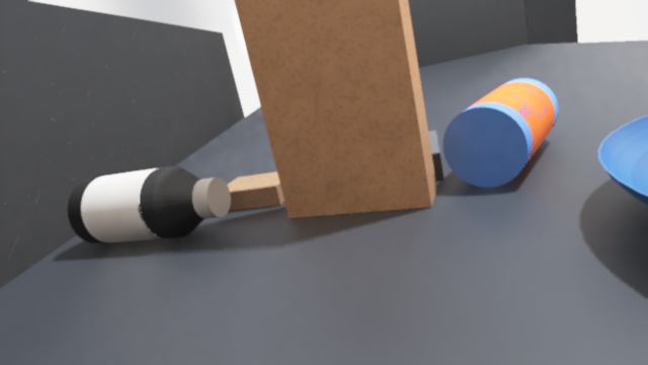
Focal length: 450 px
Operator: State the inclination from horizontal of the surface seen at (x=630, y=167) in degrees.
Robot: 37
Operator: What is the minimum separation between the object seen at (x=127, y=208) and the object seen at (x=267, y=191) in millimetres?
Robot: 18
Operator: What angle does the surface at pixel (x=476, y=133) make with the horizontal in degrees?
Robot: 90
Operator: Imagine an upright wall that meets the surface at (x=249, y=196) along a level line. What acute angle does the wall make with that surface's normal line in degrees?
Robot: 90
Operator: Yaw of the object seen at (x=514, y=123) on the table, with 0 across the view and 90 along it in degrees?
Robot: 55
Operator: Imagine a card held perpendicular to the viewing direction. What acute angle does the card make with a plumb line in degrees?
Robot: 15
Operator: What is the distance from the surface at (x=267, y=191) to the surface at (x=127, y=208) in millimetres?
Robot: 109
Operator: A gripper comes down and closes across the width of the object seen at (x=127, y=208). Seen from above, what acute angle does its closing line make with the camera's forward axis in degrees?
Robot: 19
